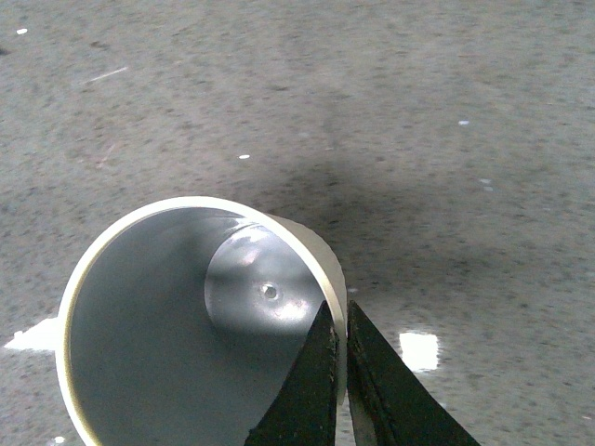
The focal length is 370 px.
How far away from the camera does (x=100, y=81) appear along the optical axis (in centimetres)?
25.3

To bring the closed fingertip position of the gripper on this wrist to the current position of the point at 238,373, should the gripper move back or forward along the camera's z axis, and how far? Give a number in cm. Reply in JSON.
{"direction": "forward", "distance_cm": 4.8}

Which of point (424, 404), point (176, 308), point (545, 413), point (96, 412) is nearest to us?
point (424, 404)

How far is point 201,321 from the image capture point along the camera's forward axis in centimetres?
16.0

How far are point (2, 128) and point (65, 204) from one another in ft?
0.260

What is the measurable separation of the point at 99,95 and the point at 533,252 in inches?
11.39

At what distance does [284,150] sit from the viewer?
0.745ft

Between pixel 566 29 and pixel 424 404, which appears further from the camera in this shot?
pixel 566 29

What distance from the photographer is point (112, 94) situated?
0.823ft

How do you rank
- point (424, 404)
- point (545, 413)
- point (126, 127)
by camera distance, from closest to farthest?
1. point (424, 404)
2. point (545, 413)
3. point (126, 127)

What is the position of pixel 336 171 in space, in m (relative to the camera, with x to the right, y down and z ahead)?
(0.022, -0.033, 0.221)

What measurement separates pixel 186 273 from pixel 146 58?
172mm

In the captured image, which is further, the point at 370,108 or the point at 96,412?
the point at 370,108

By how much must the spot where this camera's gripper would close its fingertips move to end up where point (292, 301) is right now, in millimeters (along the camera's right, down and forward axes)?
(-11, 11, 68)

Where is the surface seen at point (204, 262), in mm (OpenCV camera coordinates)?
(-42, 16, 167)

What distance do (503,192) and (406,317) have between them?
0.088 m

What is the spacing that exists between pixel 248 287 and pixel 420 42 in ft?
0.569

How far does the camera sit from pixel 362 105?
221 mm

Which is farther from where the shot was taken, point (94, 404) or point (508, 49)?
point (508, 49)

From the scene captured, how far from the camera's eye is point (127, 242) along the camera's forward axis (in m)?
0.103

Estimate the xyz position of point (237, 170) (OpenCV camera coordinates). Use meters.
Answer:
(-0.038, -0.036, 0.231)

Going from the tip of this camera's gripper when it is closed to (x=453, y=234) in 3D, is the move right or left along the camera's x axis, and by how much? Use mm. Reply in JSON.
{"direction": "right", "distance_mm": 79}

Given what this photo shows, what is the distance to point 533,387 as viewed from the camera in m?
0.195

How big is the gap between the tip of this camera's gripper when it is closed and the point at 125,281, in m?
0.063

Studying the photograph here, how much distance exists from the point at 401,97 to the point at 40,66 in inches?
9.93

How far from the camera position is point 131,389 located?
0.109 meters

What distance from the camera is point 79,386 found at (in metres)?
0.094
